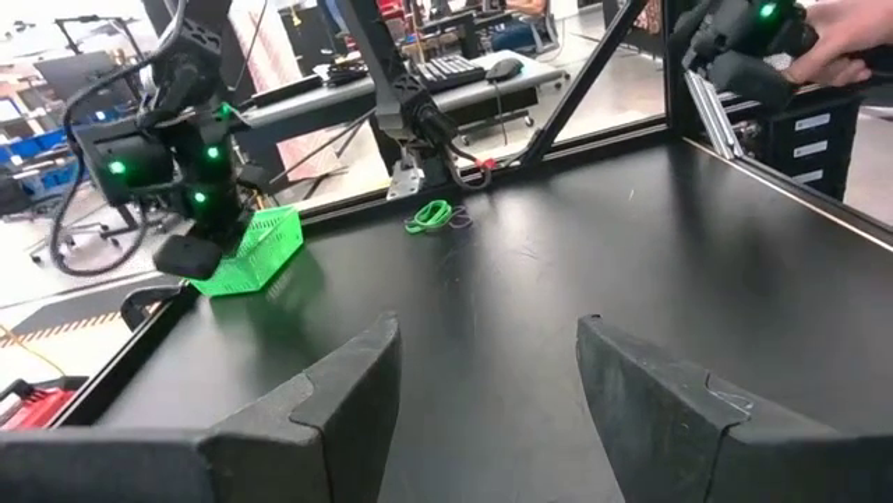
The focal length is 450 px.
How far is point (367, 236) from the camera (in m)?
0.631
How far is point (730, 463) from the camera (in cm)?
5.6
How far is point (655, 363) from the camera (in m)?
0.078
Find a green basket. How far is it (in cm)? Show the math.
Location: (274, 238)
Opposite edges: (216, 295), (295, 211)
Size in the image = √((295 - 216)² + (295 - 211)²) = 115 px
Physical size ≈ 15.0 cm
Distance = focal length · physical size / size in the image = 450 · 15.0 / 115 = 58.7 cm
